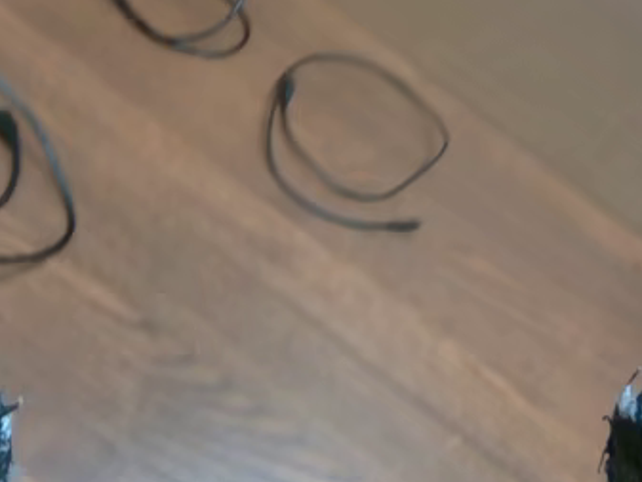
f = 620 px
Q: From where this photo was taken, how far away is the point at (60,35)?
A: ~553 mm
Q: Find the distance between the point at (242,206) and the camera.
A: ~532 mm
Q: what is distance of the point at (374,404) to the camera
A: ~477 mm
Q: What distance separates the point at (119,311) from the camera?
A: ~426 mm
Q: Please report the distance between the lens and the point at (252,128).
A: ~595 mm
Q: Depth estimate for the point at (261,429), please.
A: ~425 mm
